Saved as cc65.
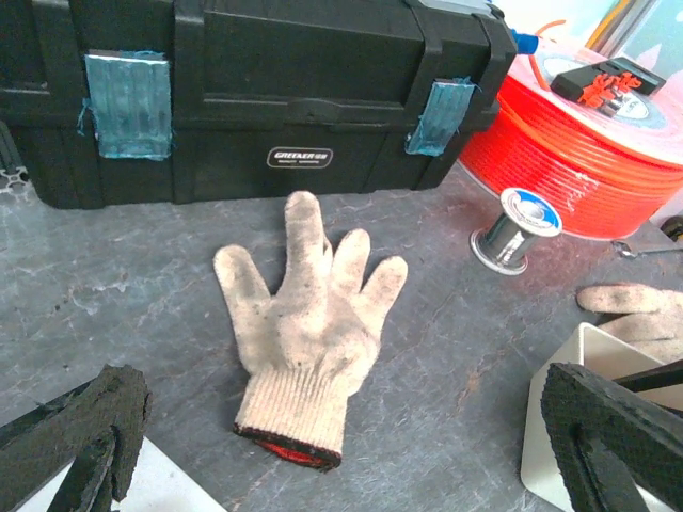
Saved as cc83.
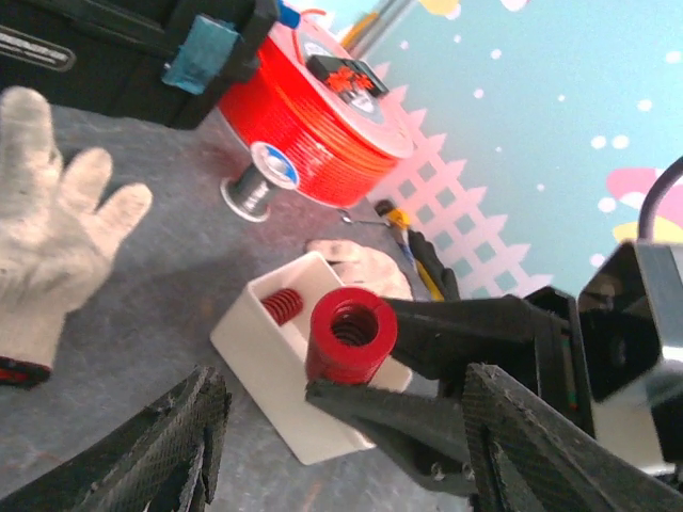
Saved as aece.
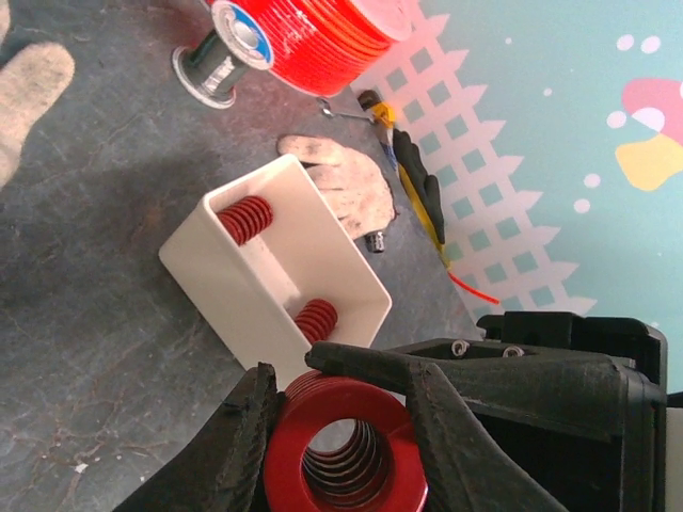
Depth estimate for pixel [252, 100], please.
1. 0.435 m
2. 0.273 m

1. 0.435 m

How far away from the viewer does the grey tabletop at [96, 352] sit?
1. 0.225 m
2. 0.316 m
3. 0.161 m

1. 0.225 m

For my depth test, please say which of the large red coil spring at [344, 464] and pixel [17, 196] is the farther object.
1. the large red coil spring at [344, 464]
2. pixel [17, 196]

2. pixel [17, 196]

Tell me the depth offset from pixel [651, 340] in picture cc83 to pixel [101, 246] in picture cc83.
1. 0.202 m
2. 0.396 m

1. 0.202 m

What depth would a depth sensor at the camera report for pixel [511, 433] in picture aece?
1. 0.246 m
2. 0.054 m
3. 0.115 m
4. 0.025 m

3. 0.115 m

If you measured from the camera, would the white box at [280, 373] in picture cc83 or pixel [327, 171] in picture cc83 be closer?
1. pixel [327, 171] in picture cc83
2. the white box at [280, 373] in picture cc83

2. the white box at [280, 373] in picture cc83

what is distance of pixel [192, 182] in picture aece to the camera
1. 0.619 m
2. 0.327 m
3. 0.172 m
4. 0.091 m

2. 0.327 m

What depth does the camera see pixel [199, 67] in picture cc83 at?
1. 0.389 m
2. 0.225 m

1. 0.389 m

